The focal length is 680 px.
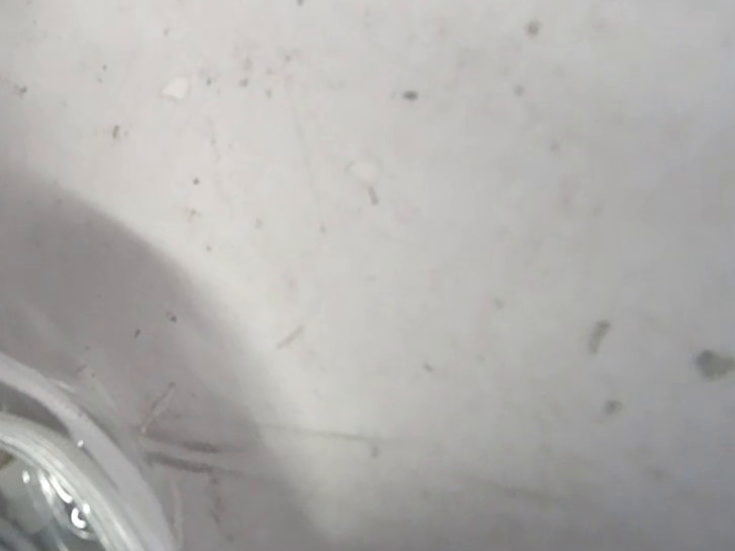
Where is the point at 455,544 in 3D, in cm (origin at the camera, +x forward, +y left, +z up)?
(9.3, -1.0, -3.2)

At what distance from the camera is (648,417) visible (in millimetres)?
88

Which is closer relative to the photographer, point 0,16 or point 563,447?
point 563,447

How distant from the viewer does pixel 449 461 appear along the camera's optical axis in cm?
9.3

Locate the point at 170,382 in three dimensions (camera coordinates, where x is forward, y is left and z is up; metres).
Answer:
(0.105, 0.031, -0.016)

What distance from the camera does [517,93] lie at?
0.092 meters

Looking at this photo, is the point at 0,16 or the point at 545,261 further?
the point at 0,16

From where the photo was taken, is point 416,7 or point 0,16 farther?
point 0,16

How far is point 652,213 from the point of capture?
0.088 meters

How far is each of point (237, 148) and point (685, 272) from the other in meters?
0.057

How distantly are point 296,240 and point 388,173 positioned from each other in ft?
0.049

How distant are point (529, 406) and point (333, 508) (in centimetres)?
2.9

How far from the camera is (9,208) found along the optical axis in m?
0.115

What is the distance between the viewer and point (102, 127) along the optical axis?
10.9 cm

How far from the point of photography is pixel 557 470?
0.295ft

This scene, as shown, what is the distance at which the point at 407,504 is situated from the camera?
0.095 metres

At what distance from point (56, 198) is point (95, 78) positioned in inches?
0.82

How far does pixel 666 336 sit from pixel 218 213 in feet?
0.188

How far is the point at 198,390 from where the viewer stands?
0.103m

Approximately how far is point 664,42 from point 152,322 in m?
0.074

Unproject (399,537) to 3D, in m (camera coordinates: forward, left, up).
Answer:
(0.095, -0.003, -0.032)
